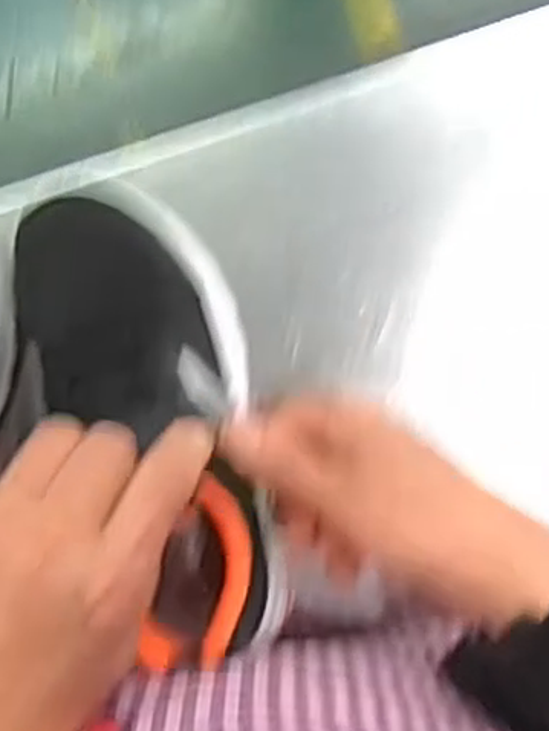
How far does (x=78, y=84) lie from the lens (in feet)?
1.639

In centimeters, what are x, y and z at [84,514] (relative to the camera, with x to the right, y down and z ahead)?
(-5.8, 4.5, 31.6)

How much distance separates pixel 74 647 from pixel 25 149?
279mm

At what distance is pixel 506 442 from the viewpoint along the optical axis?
1343mm

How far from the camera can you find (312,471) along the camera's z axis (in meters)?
0.385

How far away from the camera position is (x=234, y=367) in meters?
0.437

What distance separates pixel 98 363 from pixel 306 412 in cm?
8.4

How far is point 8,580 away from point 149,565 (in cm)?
4.3

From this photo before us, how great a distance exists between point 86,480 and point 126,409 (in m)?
0.060

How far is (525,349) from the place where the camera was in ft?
4.391

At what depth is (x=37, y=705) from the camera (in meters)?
0.308

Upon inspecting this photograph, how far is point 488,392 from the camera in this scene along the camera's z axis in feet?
4.309

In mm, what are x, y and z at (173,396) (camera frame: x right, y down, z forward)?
(-39, 11, 391)

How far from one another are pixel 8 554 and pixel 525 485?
3.664ft

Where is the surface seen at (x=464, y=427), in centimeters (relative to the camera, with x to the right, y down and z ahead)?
(25.6, 8.2, 138.4)

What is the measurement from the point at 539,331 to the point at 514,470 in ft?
0.607

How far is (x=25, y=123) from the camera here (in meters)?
0.501

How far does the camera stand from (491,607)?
34.9 centimetres
